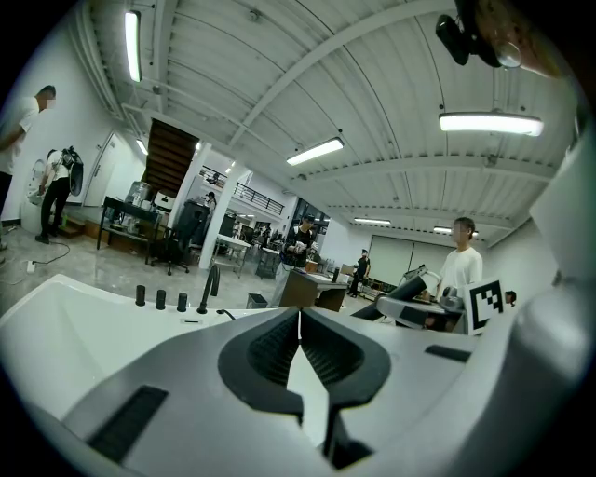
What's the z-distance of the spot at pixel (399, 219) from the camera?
Approx. 401.4 cm
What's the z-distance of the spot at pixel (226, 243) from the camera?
Approx. 305.4 cm
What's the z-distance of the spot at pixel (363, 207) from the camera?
Approx. 425.7 cm
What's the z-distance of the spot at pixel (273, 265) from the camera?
Approx. 374.8 cm
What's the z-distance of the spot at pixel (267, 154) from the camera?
Approx. 302.4 cm
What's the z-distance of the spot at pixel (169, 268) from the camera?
Approx. 183.1 cm
